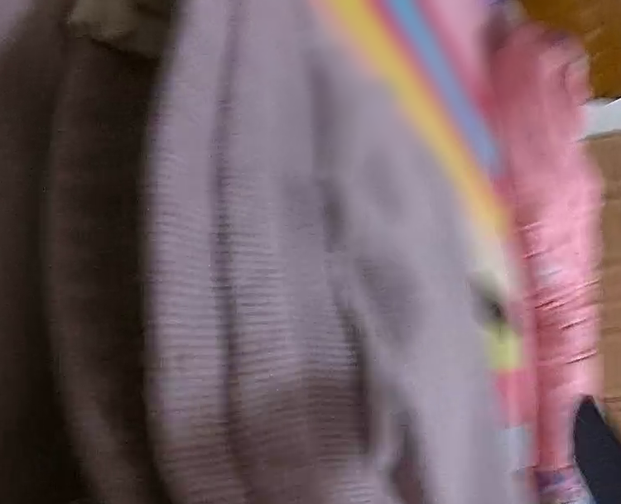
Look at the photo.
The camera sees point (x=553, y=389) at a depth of 42.4 inches.
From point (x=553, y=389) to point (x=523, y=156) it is 22.3 inches.
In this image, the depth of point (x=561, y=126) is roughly 46.9 inches.
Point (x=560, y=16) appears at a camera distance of 64.1 inches.
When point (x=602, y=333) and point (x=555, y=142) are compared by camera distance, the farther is point (x=602, y=333).
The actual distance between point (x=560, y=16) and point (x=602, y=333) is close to 66.5 inches.
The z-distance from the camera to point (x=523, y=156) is 45.2 inches.
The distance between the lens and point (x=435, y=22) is 19.6 inches.
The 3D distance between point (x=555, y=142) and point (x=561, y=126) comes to 2.5 inches.
